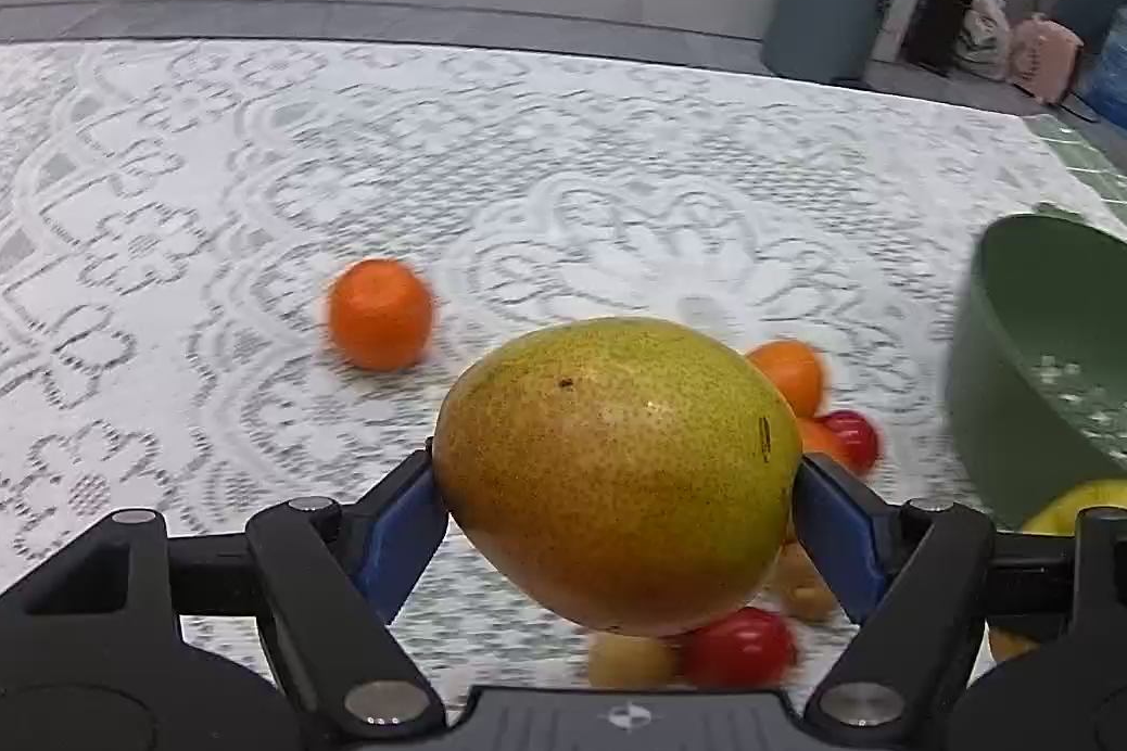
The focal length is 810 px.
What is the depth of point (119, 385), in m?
0.270
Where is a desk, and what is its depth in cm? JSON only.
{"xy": [79, 224], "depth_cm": 33.2}
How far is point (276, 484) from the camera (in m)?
0.258
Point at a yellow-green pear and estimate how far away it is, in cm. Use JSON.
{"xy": [617, 473], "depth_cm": 11.7}
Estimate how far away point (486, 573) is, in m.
0.253
